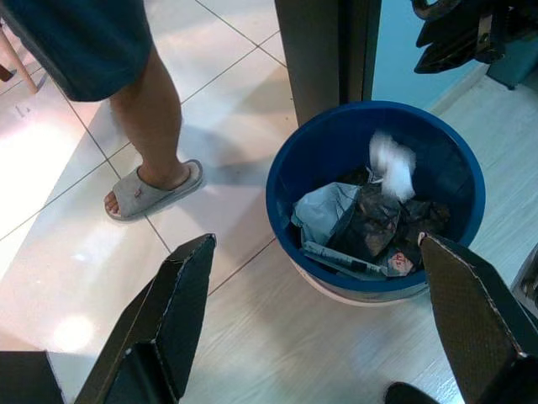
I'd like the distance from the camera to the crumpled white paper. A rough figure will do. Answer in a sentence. In this image, the depth of the crumpled white paper is roughly 58 cm.
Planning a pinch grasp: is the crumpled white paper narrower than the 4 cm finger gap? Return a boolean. False
